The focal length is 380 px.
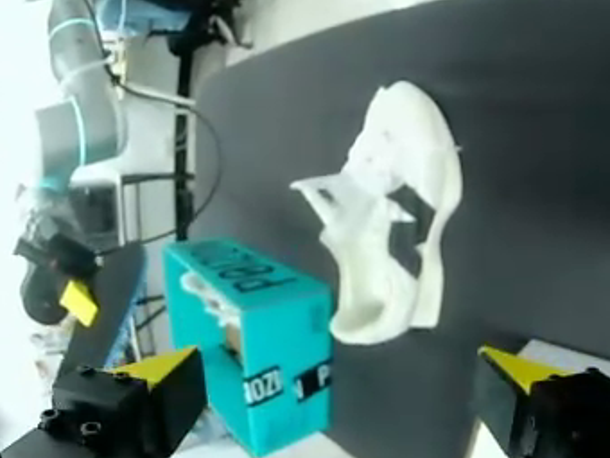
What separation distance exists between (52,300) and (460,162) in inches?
19.14

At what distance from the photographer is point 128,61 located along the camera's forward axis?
2.270 m

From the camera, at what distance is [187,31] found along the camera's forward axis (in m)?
2.109

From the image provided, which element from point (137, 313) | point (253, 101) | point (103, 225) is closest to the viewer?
point (253, 101)

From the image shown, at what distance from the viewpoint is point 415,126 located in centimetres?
36.4

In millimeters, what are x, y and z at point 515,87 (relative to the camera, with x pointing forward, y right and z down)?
(311, 204, -139)

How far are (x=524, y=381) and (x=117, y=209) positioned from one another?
2.849m

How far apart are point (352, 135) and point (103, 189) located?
248.0 centimetres

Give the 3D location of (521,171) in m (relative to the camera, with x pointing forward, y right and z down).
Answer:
(0.321, 0.208, -0.055)

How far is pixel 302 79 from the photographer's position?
58.9 cm

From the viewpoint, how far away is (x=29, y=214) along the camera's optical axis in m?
0.391

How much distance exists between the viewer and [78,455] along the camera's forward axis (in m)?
0.057

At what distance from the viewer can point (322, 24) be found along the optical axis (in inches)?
64.38

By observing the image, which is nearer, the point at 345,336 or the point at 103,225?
the point at 345,336

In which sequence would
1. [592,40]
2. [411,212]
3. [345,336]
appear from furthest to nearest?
[411,212], [345,336], [592,40]

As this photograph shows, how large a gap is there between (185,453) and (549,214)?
3.610m

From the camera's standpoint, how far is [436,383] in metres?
0.431

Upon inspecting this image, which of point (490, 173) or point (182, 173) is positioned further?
point (182, 173)

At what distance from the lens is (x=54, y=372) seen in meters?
2.799

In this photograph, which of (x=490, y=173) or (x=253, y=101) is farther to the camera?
(x=253, y=101)

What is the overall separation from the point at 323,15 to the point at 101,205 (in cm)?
197.7

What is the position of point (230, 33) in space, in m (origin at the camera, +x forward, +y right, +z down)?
(2.198, -0.510, -1.256)

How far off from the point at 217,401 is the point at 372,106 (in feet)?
2.034
